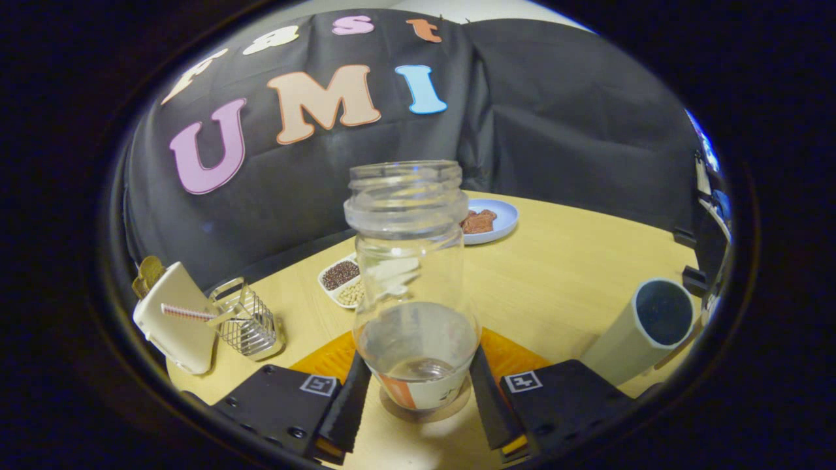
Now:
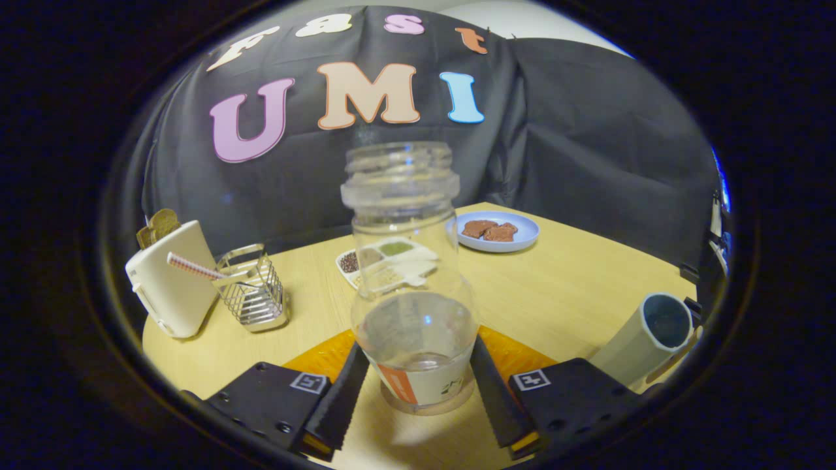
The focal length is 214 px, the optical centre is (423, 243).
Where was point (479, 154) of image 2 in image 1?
[447, 142]
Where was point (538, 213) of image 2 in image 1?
[516, 193]
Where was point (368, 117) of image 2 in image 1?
[327, 124]
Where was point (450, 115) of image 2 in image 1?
[412, 108]
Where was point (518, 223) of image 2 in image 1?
[496, 208]
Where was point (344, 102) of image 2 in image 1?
[300, 113]
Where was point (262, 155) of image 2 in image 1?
[228, 181]
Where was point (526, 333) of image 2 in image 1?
[517, 328]
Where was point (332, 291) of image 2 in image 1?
[320, 310]
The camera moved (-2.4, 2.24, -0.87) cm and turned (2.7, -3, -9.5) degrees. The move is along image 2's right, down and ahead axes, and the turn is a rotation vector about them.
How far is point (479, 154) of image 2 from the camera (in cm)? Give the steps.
Match in image 1: (447, 142)
Lens distortion: too large to triangulate
Depth by eye ~ 80.2 cm
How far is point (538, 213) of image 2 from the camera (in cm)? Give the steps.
Match in image 1: (516, 193)
Lens distortion: too large to triangulate
Depth by eye ~ 98.4 cm
